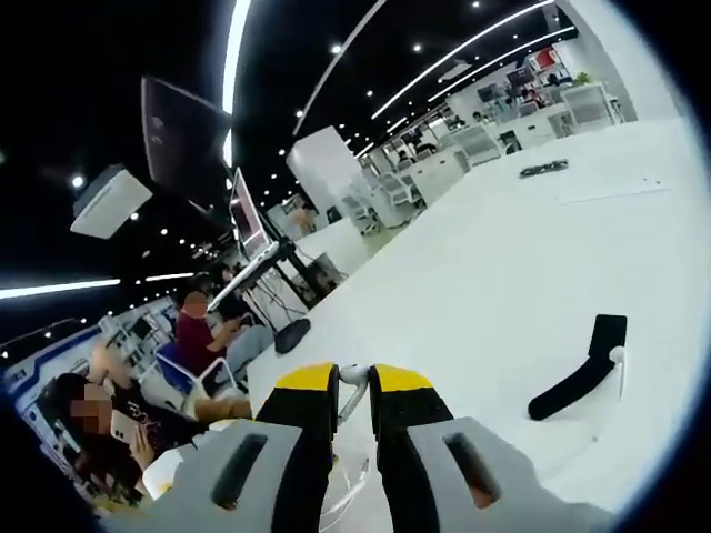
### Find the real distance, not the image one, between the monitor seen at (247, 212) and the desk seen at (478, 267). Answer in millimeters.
Roughly 623 millimeters

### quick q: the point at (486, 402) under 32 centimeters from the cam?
Yes

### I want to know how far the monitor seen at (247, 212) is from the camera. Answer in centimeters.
Roughly 64.4 centimeters

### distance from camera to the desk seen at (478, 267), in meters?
Roughly 0.318 meters

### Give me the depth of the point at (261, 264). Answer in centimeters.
Roughly 60.0 centimeters

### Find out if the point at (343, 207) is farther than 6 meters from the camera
No

